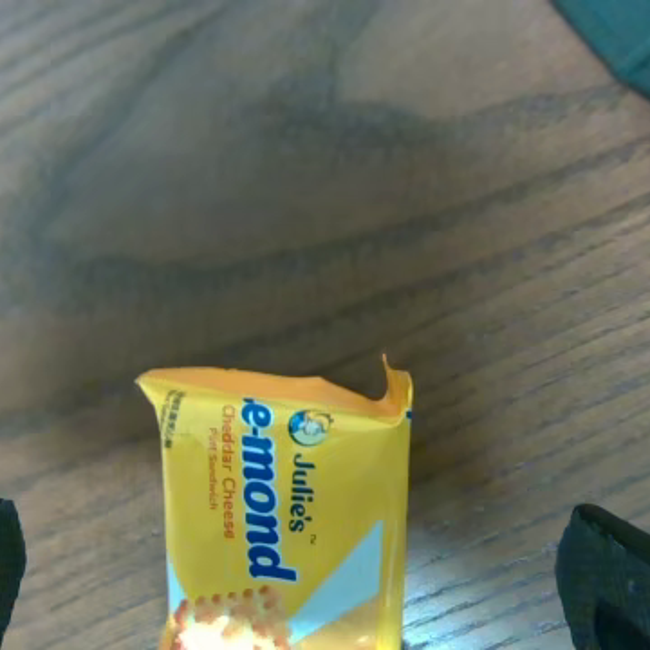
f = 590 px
<question>Vertical misalignment, gripper frame, to the yellow snack packet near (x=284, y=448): how much and which way? I need it in centimeters. Tell me briefly.</question>
<answer>0.4 cm up in the wrist view.</answer>
<question>What distance along the pointing axis separates the jaws from the yellow snack packet? I need it in centimeters. Tell me briefly.</question>
<answer>1.7 cm in the pointing direction.</answer>
